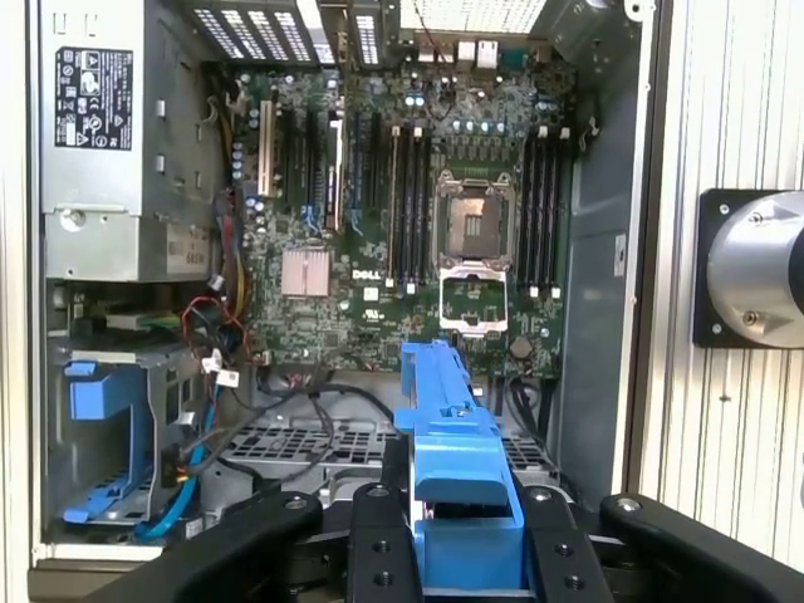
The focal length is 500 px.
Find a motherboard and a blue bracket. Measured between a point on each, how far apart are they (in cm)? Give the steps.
Motherboard: at (403, 191), depth ≈ 47.6 cm
Blue bracket: at (470, 553), depth ≈ 9.9 cm
Offset across the image ≈ 16.1 cm
Depth offset = 47.6 - 9.9 = 37.7 cm
Distance = sqrt(offset across the image^2 + depth offset^2) = sqrt(16.1^2 + 37.7^2) = 41.0 cm
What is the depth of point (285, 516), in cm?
10.3
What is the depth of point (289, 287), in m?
0.479
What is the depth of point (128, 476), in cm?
41.9
